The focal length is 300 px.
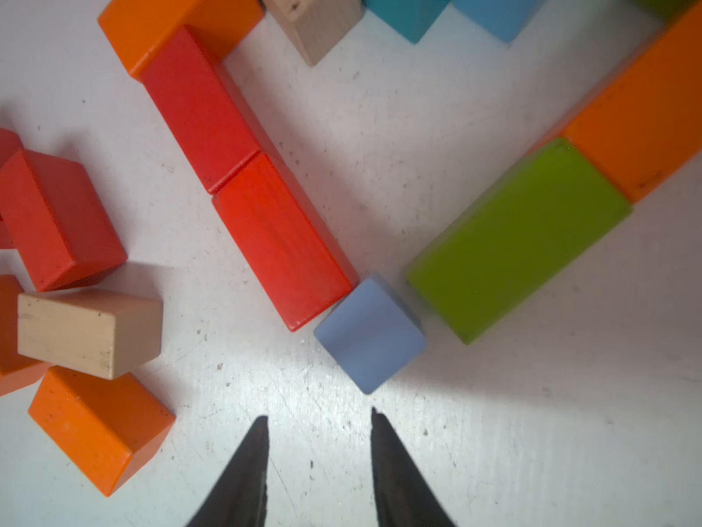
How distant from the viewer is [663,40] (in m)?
0.096

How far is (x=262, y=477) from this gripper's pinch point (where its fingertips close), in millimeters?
23

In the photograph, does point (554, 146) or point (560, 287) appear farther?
point (560, 287)

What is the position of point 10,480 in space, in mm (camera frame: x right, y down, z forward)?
(-227, 135, 176)

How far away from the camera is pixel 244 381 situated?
0.148 metres

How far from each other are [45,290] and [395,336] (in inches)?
6.55

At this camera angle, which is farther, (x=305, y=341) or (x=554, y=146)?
(x=305, y=341)

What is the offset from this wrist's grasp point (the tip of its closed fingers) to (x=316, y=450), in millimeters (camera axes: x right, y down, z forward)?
(-10, 36, 51)

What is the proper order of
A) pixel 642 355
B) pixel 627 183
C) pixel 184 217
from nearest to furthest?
1. pixel 627 183
2. pixel 642 355
3. pixel 184 217

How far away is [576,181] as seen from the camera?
0.099 meters

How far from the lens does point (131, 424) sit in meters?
0.136

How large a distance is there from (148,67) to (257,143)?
5.8 cm

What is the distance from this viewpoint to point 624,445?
12.8cm

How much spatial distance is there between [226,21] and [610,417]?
0.719ft

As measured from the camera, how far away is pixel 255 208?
11.2cm

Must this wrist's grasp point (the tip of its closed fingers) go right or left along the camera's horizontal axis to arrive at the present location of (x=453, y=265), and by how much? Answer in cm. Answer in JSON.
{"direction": "right", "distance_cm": 4.3}

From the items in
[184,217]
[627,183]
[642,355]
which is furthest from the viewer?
[184,217]

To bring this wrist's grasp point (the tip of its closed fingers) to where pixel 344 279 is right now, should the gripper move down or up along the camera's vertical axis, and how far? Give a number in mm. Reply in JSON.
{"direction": "up", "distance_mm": 45}

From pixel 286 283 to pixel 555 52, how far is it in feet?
0.432

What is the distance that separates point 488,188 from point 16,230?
8.65 inches

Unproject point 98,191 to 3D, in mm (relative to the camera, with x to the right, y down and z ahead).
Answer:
(-141, -37, 152)

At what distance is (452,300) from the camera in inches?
4.20

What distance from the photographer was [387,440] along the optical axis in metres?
0.082

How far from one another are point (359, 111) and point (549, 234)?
0.086 meters

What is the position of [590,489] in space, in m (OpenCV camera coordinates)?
(0.097, 0.086, 0.130)

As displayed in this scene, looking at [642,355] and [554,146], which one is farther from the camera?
[642,355]

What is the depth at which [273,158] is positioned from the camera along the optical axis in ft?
0.380
